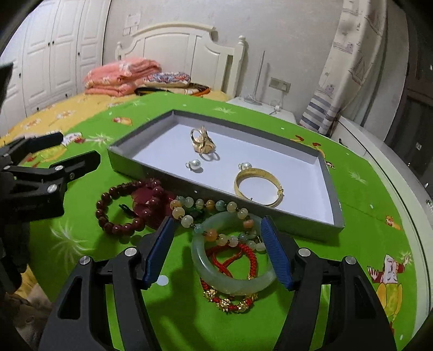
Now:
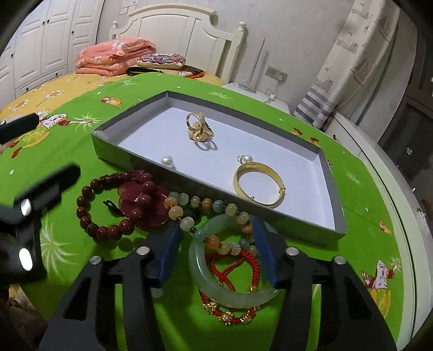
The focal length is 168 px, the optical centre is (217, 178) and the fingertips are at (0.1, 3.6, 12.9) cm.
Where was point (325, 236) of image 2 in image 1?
[323, 230]
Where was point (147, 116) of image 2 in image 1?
[156, 133]
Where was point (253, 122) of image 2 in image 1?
[255, 133]
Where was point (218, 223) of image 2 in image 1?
[219, 219]
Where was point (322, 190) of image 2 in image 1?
[322, 190]
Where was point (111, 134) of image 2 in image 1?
[125, 149]
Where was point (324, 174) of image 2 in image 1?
[323, 175]
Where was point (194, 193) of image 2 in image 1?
[199, 197]
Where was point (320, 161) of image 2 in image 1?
[319, 164]
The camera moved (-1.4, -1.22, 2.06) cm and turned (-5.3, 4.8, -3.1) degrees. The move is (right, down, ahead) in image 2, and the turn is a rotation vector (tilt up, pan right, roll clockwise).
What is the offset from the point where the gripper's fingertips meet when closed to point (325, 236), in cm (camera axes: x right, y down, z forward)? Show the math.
In image 1: (323, 230)
Lens distortion: too large to triangulate
Estimated depth ≈ 13.4 cm
Right of the camera ≈ 10.7 cm
Down from the camera ≈ 5.8 cm
From the fingertips = (right, down, depth) − fingertips = (10.7, 5.8, 13.4) − (0.1, 3.6, 12.9) = (10.6, 2.2, 0.5) cm
Between the fingers? no
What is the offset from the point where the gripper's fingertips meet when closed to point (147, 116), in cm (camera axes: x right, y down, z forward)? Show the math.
In image 1: (156, 133)
Lens distortion: too large to triangulate
Estimated depth ≈ 23.0 cm
Right of the camera ≈ -10.8 cm
Down from the camera ≈ -9.7 cm
From the fingertips = (right, down, depth) − fingertips = (-10.8, -9.7, 23.0) − (0.1, 3.6, 12.9) = (-10.9, -13.3, 10.1) cm
Between the fingers? no
